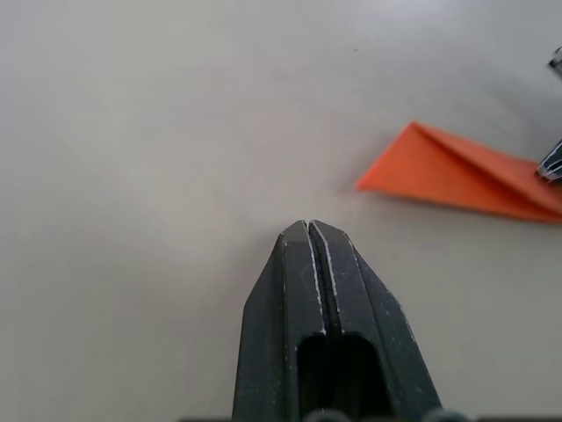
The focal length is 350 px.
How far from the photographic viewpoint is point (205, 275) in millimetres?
93

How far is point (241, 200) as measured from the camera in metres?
0.109

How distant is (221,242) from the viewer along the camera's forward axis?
0.330ft

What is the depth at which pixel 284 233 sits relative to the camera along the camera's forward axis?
81mm

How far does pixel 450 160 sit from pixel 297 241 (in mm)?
77

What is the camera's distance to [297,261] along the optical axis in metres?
0.070

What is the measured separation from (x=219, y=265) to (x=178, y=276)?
0.43 inches

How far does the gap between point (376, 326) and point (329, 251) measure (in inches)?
0.71

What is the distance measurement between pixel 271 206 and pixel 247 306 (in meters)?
0.049

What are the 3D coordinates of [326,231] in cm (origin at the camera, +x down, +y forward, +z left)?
(0.5, 7.9, -1.0)

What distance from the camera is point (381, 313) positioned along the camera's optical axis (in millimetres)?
63

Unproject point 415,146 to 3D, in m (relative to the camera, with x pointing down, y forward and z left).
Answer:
(-0.024, 0.127, -0.050)

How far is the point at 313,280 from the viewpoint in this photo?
0.066m

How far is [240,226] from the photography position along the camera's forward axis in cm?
10.4

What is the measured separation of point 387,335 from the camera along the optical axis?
59 millimetres

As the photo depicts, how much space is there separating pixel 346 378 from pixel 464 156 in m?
0.097

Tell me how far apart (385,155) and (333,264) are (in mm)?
68

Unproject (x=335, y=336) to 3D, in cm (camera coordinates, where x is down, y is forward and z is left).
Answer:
(2.1, 5.8, -0.9)
